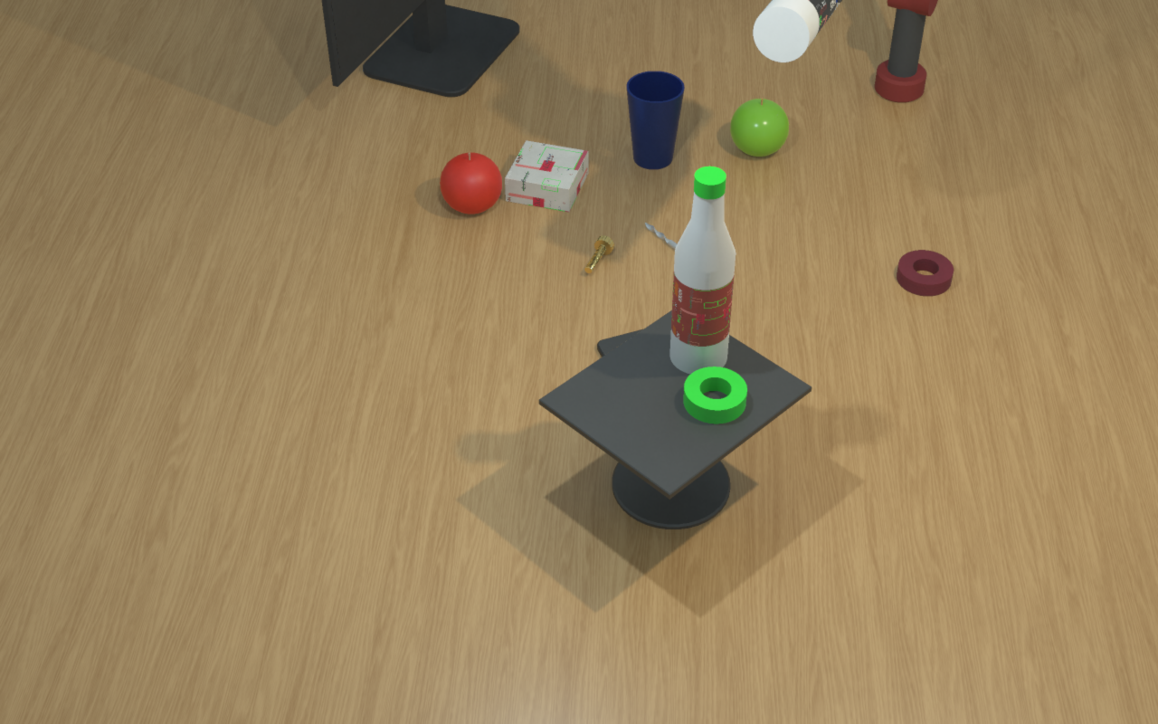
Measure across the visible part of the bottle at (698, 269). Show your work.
Real span ≈ 5.8 cm
Edges: (674, 268), (734, 271)
Span in the image = √((734 - 674)² + (271 - 268)²) = 60 px
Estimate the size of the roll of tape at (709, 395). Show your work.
Real span ≈ 6.1 cm
Edges: (684, 395), (745, 395)
Span in the image = 745 - 684 = 61 px
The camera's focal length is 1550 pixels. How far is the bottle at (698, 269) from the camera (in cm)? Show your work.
Depth = focal length × real span / span in the image = 1550 × 5.8 / 60 = 149.8 cm
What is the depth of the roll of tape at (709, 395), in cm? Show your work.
Depth = focal length × real span / span in the image = 1550 × 6.1 / 61 = 155.0 cm
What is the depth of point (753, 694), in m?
1.481
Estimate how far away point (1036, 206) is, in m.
2.038
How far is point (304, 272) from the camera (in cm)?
194.5
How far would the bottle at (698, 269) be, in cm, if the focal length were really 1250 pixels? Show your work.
Depth = focal length × real span / span in the image = 1250 × 5.8 / 60 = 120.8 cm
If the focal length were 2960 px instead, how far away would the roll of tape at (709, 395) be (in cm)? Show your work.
Depth = focal length × real span / span in the image = 2960 × 6.1 / 61 = 296.0 cm
